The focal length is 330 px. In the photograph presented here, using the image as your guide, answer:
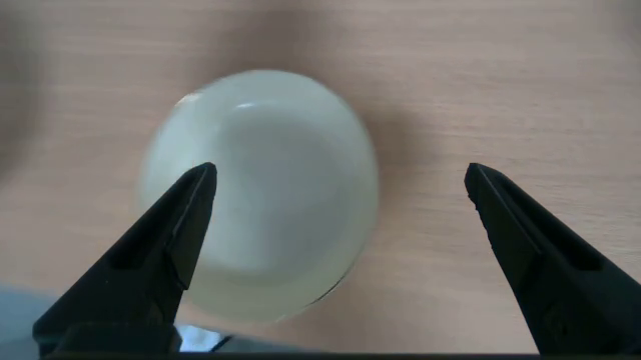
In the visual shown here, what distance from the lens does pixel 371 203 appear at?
19.2 cm

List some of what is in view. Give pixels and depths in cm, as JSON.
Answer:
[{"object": "shallow bowl", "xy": [262, 190], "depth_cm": 21.8}]

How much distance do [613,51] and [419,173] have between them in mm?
132

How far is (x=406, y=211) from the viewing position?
0.673 ft

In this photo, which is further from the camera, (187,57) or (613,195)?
(187,57)

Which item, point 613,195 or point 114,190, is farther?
point 114,190

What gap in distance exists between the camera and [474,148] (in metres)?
0.201

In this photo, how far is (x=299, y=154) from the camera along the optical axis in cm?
21.5

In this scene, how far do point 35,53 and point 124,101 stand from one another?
0.361 feet

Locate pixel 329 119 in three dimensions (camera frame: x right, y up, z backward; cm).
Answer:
(0.7, 3.8, -20.7)

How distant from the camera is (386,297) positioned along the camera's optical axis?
7.90 inches

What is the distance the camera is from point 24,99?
284 millimetres

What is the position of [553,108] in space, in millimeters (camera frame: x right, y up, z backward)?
(140, 42, -193)

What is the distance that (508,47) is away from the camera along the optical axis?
0.203 m

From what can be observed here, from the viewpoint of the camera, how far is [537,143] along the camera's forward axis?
7.59 inches

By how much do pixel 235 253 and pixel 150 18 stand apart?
205 millimetres

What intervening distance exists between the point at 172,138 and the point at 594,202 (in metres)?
0.257
